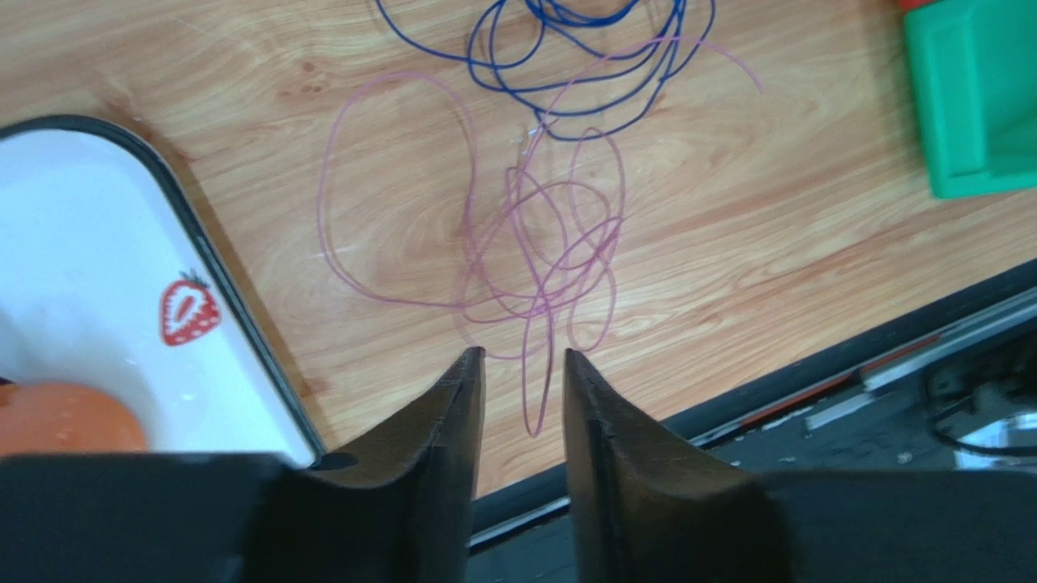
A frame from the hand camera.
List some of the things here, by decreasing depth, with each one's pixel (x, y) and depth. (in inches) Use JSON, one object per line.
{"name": "pink string", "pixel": [590, 225], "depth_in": 12.8}
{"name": "blue string", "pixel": [662, 61], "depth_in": 12.2}
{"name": "green plastic bin", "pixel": [974, 62], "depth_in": 11.9}
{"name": "white tray", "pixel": [111, 282], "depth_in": 10.7}
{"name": "orange object", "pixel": [45, 417], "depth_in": 9.6}

